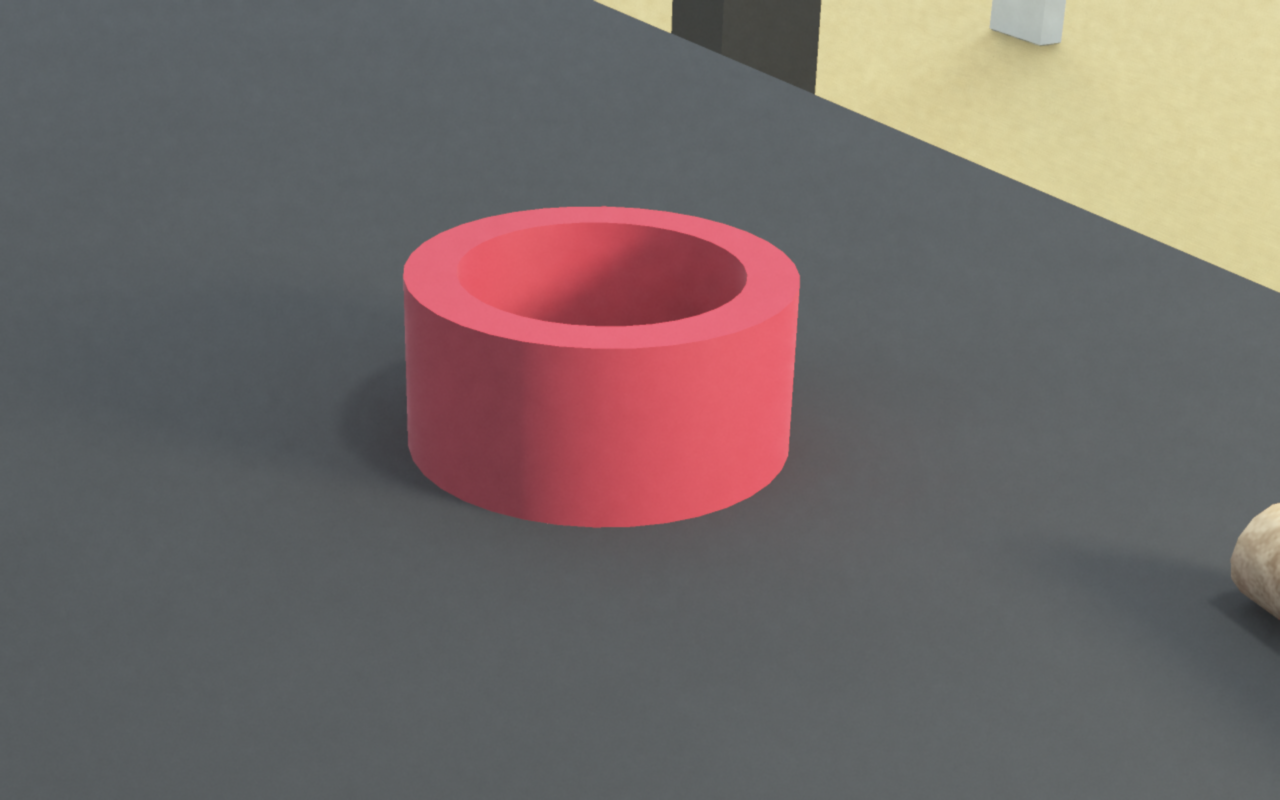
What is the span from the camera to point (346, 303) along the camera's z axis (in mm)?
586

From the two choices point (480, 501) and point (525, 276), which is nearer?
point (480, 501)

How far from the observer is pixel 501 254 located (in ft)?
1.668

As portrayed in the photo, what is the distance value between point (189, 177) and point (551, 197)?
137 mm

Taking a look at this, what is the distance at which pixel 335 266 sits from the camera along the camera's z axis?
61.5 cm

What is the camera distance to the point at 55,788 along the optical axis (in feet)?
1.168

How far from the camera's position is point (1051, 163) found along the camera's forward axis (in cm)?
292.6

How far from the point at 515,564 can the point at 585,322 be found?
0.111 meters

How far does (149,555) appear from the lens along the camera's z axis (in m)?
0.438

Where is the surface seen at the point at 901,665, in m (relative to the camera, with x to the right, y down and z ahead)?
(0.057, 0.058, 0.404)

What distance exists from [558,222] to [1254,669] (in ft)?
0.726

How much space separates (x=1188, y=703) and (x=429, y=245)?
0.749 feet

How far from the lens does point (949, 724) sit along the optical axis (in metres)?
0.384

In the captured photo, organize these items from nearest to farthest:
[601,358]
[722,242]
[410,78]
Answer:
1. [601,358]
2. [722,242]
3. [410,78]

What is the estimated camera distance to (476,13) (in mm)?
950

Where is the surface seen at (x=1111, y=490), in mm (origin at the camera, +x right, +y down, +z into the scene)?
(123, 24, 482)

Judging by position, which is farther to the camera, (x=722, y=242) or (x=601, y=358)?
(x=722, y=242)

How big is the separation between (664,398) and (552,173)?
0.284 metres

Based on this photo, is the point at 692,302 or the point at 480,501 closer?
the point at 480,501

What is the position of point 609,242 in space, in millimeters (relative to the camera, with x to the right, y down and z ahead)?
(-9, -44, 520)

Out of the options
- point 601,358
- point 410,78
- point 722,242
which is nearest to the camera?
point 601,358

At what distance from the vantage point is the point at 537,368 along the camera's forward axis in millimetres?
441

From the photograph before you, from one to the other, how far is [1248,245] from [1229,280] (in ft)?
6.847
